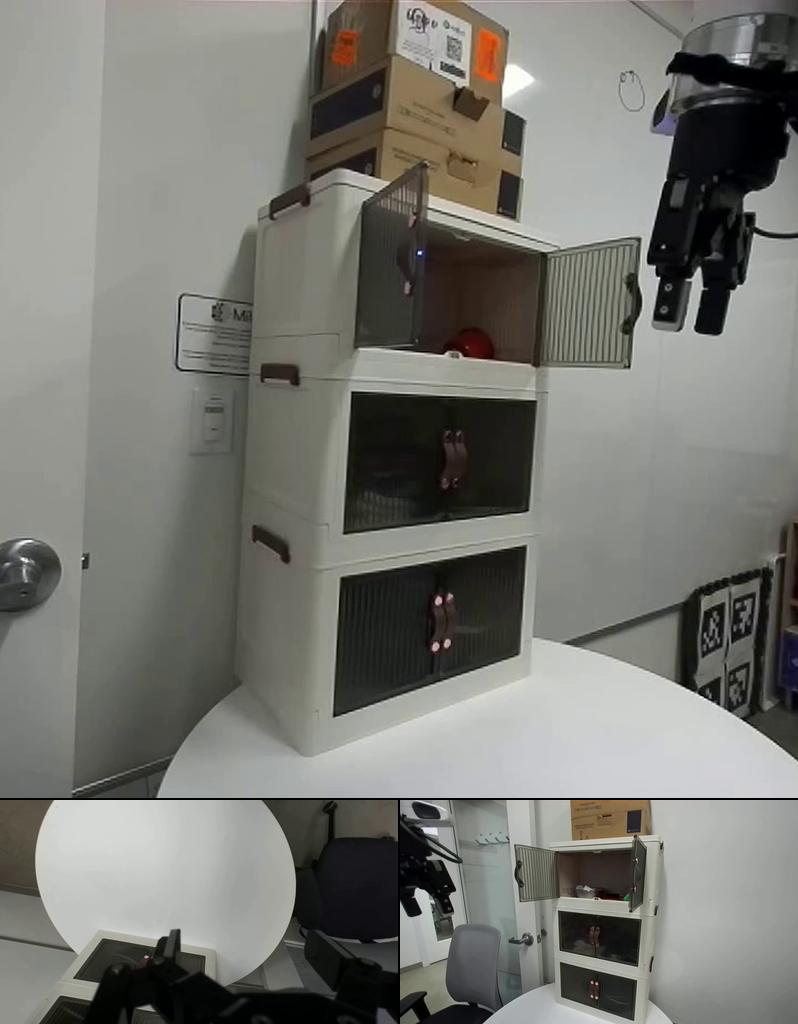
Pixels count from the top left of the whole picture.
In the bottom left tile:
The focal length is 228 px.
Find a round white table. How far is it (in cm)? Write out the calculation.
Pixel: (168, 871)
Opposite edges: (40, 892), (295, 892)
Apparent span = 295 - 40 = 255 px
Actual span ≈ 92.8 cm
Distance from the camera = focal length · actual span / apparent span = 228 · 92.8 / 255 = 83.0 cm
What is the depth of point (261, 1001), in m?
0.091
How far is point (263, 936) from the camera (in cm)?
89.3
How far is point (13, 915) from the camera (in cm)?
130.2
